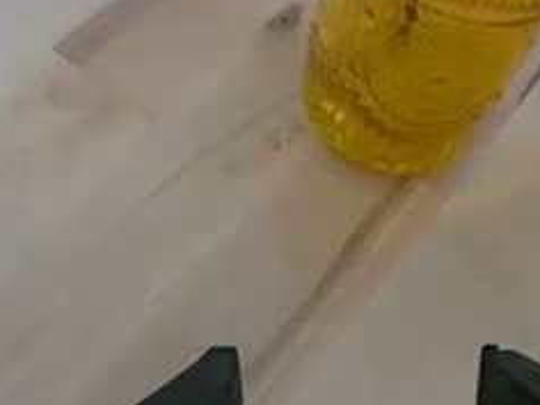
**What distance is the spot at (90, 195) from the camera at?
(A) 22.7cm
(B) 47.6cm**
A

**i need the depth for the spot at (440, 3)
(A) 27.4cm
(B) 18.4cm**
B

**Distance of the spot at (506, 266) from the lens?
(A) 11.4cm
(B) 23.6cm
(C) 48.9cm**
B

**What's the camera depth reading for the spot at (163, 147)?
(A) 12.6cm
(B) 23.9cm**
B

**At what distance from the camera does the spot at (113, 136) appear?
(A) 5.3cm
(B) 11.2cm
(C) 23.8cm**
C

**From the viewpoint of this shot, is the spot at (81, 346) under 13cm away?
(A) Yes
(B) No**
B

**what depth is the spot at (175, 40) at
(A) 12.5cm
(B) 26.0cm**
B

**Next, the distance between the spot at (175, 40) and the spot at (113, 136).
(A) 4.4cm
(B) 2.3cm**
A

